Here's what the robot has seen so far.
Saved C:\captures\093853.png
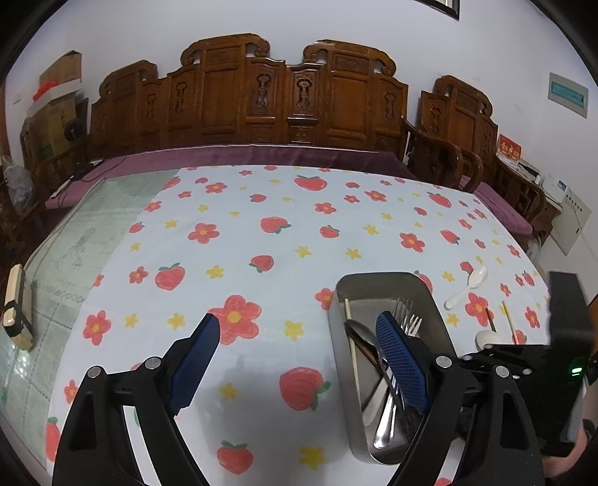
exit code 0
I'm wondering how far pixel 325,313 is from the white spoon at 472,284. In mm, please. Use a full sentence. A string stretched from the white spoon at 472,284 to pixel 325,313 would measure 286 mm.
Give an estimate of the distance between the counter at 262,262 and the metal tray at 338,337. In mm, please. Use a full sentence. The direct distance between the counter at 262,262 and the metal tray at 338,337 works out to 165 mm.
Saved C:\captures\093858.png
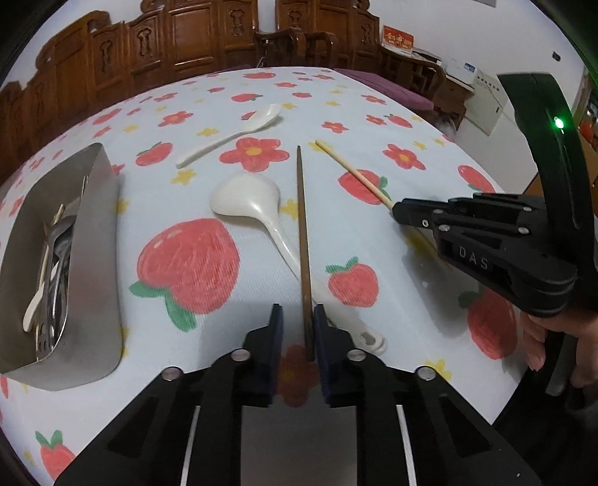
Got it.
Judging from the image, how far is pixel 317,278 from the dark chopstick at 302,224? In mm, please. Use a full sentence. The vector from pixel 317,278 to the dark chopstick at 302,224 has a length of 44 mm.
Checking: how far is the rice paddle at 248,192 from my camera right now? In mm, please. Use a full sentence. From where the picture was taken, the rice paddle at 248,192 is about 160 mm away.
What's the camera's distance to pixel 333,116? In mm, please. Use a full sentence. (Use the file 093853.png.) Relative to the camera, pixel 333,116 sits at a depth of 1071 mm.
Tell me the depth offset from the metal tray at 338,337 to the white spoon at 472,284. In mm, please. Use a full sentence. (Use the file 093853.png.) Relative to the metal tray at 338,337, the white spoon at 472,284 is further back by 99 mm.
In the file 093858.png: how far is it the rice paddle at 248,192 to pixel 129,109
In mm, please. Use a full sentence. Measured in 3D, the distance from the rice paddle at 248,192 to pixel 129,109 is 454 mm.
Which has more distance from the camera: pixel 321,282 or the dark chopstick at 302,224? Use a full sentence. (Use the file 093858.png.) From the camera's viewpoint, the farther of the dark chopstick at 302,224 and pixel 321,282 is the dark chopstick at 302,224.
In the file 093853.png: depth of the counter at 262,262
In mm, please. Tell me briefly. The depth of the counter at 262,262 is 339 mm.
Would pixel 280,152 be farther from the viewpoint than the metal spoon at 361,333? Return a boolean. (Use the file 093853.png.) True
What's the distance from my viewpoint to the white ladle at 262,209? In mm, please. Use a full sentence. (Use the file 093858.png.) Along the camera's viewing axis, the white ladle at 262,209 is 156 mm out.
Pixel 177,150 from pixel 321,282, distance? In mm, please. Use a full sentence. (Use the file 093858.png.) The vector from pixel 177,150 to pixel 321,282 has a length of 218 mm.
